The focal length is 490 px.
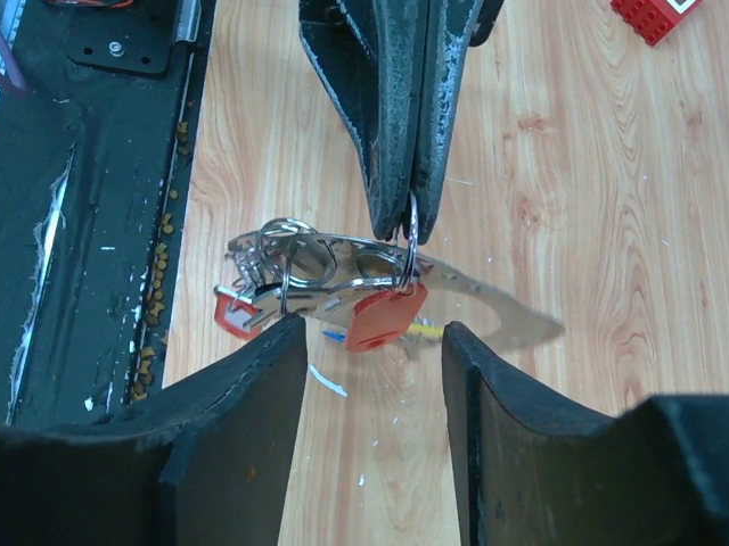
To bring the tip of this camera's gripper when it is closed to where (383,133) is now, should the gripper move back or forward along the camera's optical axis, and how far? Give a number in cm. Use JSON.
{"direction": "back", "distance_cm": 4.8}

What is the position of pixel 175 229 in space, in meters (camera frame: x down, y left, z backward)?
(-0.032, 0.136, -0.362)

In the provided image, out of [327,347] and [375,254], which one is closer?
[375,254]

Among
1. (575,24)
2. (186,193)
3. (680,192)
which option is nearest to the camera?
(186,193)

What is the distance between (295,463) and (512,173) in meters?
0.290

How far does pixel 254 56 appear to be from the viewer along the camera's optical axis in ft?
1.329

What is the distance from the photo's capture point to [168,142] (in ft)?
1.230

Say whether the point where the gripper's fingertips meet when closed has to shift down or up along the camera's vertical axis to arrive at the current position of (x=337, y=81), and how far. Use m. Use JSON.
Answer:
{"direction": "up", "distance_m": 0.070}

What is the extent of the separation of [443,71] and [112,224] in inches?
12.63

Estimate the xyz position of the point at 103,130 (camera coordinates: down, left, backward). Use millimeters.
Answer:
(-105, 191, -366)

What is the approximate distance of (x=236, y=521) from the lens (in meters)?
0.085

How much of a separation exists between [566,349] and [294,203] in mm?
246

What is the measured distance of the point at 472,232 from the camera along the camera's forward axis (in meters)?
0.397

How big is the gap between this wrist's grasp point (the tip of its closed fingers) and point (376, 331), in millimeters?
12

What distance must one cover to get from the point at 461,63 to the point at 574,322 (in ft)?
1.120

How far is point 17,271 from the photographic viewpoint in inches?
13.11

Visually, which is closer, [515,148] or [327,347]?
[327,347]

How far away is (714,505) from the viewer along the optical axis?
2.8 cm

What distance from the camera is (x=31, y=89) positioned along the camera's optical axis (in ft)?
1.194

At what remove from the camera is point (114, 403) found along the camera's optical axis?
327mm

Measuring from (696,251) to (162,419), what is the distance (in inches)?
19.21

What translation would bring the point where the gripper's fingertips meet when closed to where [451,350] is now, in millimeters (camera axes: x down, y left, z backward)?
(2, -19, 29)

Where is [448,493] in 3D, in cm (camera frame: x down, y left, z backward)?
(15.7, -6.0, -34.4)

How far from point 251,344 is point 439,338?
0.871ft

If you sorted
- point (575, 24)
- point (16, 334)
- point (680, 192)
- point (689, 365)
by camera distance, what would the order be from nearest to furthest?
point (16, 334) → point (689, 365) → point (680, 192) → point (575, 24)

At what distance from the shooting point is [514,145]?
1.391ft

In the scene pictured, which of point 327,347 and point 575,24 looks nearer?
point 327,347
